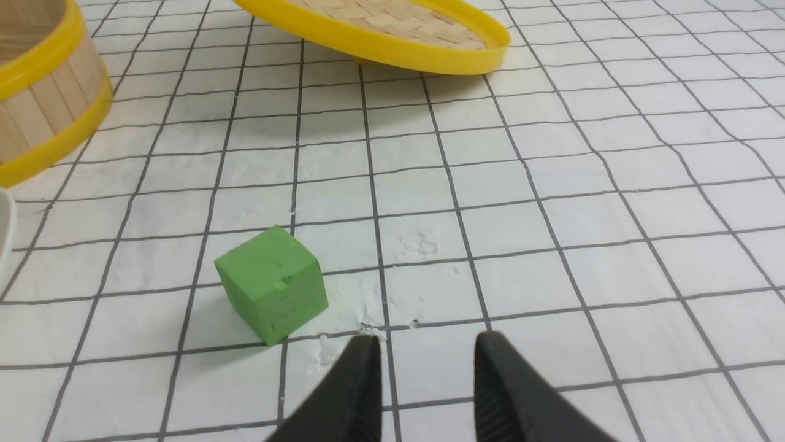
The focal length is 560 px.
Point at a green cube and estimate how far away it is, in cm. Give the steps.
Pixel: (268, 269)
Endpoints: (247, 242), (302, 324)
Apparent size = sqrt((302 - 247)**2 + (324 - 242)**2) = 99 px
True size ~ 4.6 cm
Depth = focal length * true size / apparent size = 560 * 4.6 / 99 = 26.0 cm
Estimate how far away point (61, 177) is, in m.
0.356
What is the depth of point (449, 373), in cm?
24.1
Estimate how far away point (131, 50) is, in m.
0.490
